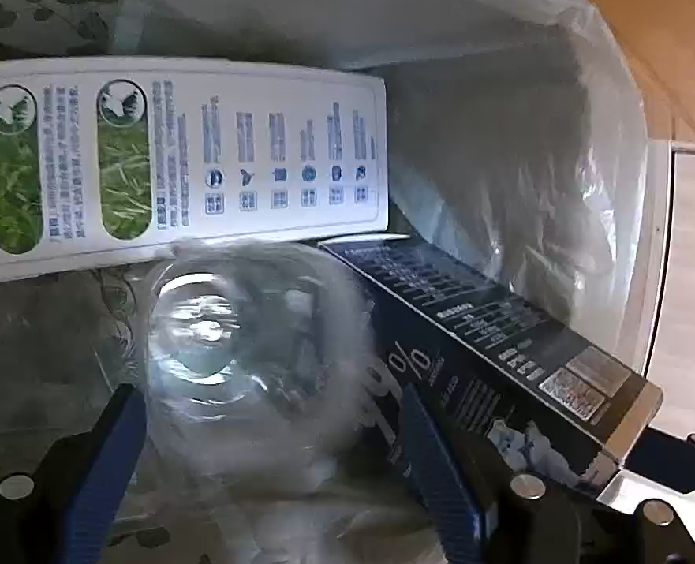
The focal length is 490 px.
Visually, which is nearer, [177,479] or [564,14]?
[564,14]

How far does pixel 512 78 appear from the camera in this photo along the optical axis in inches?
6.76

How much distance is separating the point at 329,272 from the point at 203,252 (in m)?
0.047

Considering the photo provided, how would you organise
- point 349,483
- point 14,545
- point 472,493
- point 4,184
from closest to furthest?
point 14,545
point 472,493
point 4,184
point 349,483

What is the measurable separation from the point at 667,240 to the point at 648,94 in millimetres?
915

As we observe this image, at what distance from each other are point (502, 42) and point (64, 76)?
150mm

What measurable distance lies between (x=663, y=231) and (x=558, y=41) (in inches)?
44.41

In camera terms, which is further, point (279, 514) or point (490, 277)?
point (490, 277)

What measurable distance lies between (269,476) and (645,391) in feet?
0.461

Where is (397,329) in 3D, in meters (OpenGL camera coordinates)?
(0.017, -0.016, -0.163)

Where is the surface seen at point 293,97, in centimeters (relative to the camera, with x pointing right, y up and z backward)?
(-2.0, 7.2, -17.8)

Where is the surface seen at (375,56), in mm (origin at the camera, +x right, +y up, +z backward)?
(14, 91, -183)

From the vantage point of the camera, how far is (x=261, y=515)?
16.1 centimetres

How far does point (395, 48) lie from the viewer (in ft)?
0.566

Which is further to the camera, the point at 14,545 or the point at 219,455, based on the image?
the point at 219,455

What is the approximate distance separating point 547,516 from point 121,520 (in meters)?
0.143

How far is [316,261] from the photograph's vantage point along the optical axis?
184 millimetres

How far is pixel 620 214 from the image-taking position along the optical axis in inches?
6.12

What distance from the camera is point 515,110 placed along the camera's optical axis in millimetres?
176

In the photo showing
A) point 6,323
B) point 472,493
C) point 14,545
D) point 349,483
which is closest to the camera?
point 14,545

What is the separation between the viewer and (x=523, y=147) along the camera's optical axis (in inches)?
6.93

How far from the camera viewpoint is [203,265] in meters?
0.177

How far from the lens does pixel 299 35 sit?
0.158m
